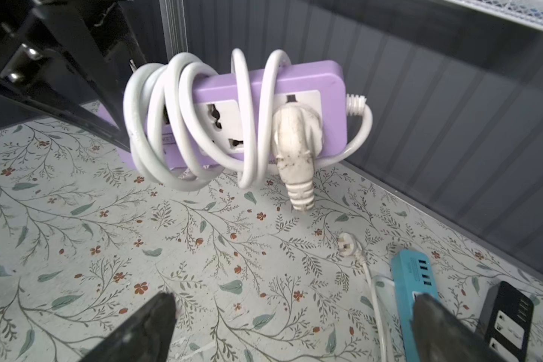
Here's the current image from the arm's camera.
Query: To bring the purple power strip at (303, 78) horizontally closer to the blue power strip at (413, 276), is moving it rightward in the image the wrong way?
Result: no
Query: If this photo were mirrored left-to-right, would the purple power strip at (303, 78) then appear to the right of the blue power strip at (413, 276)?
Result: yes
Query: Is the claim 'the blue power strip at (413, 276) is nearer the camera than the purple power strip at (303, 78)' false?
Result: yes
